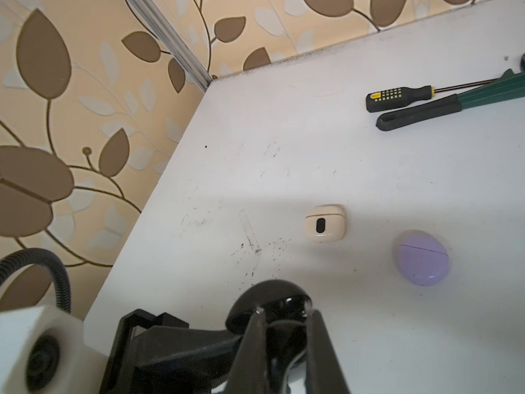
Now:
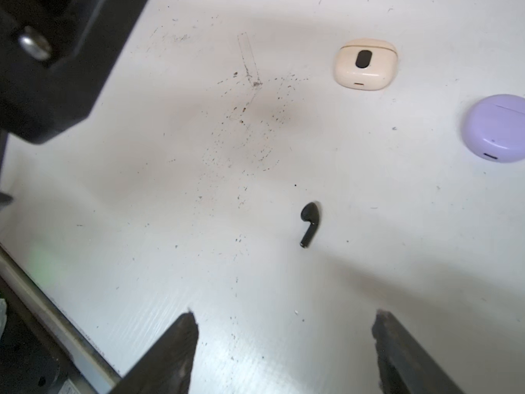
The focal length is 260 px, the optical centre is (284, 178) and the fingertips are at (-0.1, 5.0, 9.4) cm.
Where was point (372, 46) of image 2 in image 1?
[325, 214]
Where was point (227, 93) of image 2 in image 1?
[239, 262]
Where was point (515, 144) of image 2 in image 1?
[429, 275]
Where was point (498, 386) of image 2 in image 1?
out of view
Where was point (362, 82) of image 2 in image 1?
[325, 240]
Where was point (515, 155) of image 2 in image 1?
[432, 281]
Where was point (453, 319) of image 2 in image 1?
out of view
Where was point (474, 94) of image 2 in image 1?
[401, 230]
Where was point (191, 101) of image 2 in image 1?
[215, 274]
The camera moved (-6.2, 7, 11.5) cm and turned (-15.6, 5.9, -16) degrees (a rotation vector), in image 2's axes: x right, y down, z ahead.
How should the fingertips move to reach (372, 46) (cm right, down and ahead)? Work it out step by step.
Same point in image 1: (325, 214)
Lens distortion: small, but non-square pixels can throw off triangulation
Depth ≈ 23.2 cm
Right of the camera ≈ 7.9 cm
Down from the camera ≈ -11.1 cm
Offset = (right, down, depth) - fingertips = (7.9, -11.1, 23.2) - (-0.1, 5.0, 9.4) = (8.0, -16.1, 13.8) cm
Would closing now pinch that exact spot? no
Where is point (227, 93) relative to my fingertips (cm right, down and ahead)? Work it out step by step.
Same point in image 1: (239, 262)
Lens distortion: small, but non-square pixels can throw off triangulation
Depth ≈ 28.2 cm
Right of the camera ≈ -6.2 cm
Down from the camera ≈ -8.8 cm
Offset = (right, down, depth) - fingertips = (-6.2, -8.8, 28.2) - (-0.1, 5.0, 9.4) = (-6.1, -13.8, 18.8) cm
Would closing now pinch that exact spot? no
